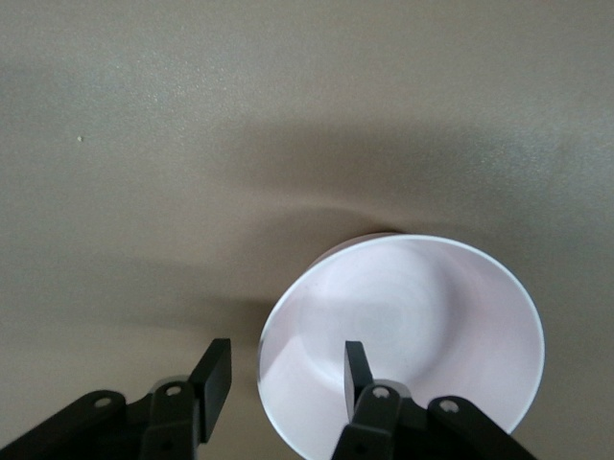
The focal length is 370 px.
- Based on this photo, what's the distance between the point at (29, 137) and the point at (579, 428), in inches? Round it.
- Approx. 13 in
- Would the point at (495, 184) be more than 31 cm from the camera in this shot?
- No
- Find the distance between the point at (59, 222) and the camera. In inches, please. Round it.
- Approx. 7 in
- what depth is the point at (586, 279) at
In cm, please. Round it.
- Approx. 19 cm
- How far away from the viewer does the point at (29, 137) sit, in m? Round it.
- Approx. 0.17 m
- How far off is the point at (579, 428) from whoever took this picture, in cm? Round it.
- Approx. 22 cm
